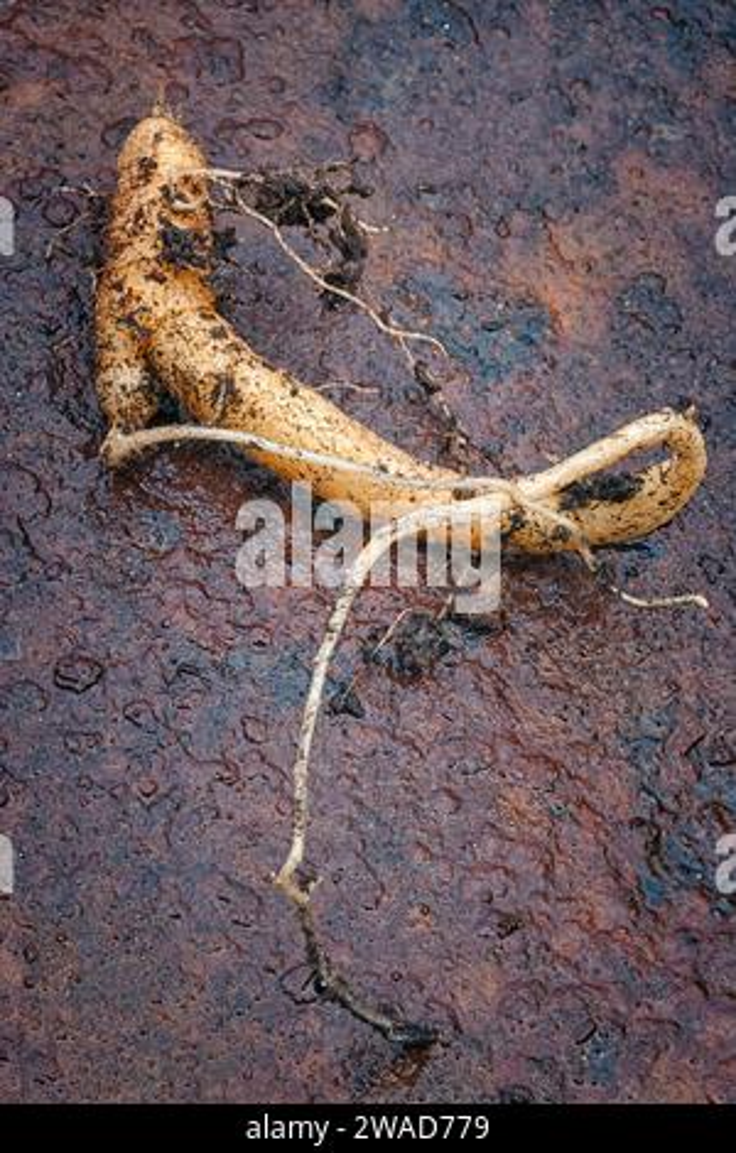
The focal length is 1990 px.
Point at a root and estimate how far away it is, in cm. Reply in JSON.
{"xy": [332, 440], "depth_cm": 44.4}
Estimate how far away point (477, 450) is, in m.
0.460
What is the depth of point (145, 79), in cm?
50.0
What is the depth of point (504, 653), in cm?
43.4
